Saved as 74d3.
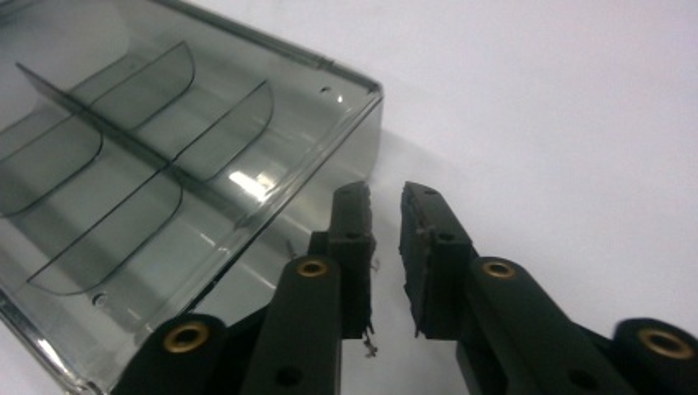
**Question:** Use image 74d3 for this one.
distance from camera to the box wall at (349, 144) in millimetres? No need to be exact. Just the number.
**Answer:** 129

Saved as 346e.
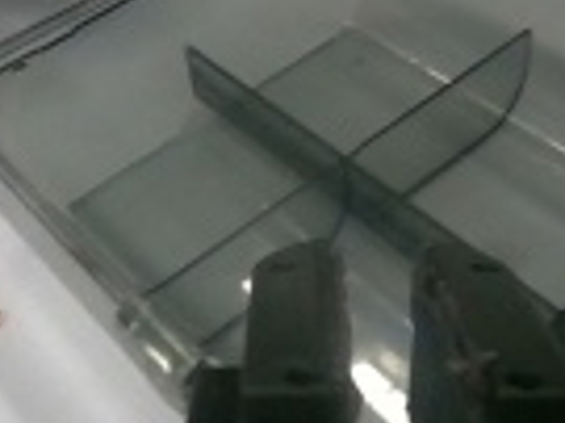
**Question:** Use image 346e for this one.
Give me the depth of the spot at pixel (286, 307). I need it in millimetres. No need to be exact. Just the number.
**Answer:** 90

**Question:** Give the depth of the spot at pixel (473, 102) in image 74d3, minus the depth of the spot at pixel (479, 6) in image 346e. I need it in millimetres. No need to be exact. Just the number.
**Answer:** -35

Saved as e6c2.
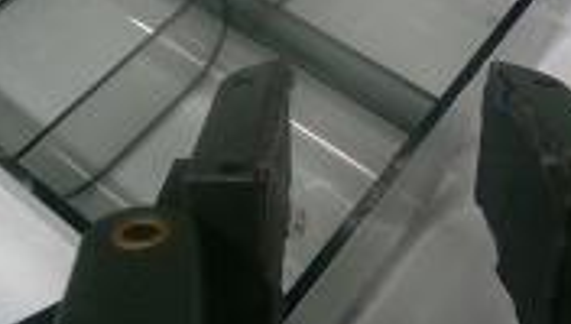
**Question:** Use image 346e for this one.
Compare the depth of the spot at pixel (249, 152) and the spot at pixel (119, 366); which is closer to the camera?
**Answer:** spot at pixel (119, 366)

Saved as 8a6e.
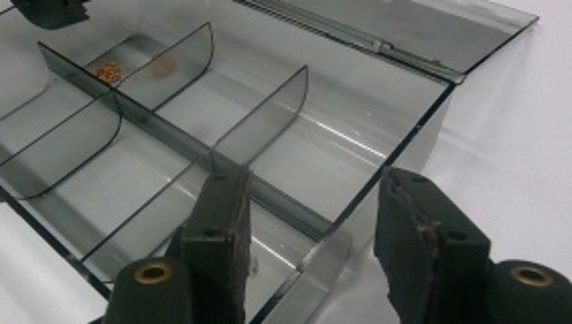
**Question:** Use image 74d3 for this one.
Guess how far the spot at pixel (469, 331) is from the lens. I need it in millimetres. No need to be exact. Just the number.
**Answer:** 73

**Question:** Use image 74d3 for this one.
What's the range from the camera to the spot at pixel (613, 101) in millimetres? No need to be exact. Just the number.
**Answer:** 194

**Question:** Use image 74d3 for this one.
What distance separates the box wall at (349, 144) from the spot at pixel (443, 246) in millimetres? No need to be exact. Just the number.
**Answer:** 65

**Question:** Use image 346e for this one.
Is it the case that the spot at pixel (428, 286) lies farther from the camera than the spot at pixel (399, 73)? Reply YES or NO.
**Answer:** NO.

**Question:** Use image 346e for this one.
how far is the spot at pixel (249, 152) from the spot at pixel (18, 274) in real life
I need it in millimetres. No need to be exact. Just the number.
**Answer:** 66

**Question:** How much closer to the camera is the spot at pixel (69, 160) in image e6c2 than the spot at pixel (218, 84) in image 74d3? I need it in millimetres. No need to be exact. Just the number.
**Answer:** 54

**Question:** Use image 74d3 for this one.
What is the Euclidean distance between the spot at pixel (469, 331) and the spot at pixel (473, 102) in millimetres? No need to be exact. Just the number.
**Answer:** 152

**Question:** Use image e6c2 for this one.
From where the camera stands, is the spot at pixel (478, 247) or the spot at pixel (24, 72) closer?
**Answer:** spot at pixel (478, 247)

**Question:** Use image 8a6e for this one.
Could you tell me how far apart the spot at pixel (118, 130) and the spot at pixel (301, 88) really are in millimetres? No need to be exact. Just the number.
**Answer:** 85

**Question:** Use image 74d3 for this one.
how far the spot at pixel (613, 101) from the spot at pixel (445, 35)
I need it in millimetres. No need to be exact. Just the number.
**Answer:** 104

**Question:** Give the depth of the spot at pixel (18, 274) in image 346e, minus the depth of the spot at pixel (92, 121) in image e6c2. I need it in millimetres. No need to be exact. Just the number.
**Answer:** 82

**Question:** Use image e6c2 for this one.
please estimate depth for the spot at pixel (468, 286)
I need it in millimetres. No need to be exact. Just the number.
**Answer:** 141

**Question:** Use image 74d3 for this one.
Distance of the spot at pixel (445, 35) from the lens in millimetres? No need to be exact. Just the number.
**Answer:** 230

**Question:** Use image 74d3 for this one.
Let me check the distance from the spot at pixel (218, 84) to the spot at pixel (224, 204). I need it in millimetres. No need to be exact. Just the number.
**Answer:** 80

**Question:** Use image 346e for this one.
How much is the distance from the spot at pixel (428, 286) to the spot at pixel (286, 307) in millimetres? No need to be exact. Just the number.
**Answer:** 16

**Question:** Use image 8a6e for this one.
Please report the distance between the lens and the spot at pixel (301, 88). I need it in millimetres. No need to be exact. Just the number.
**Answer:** 193

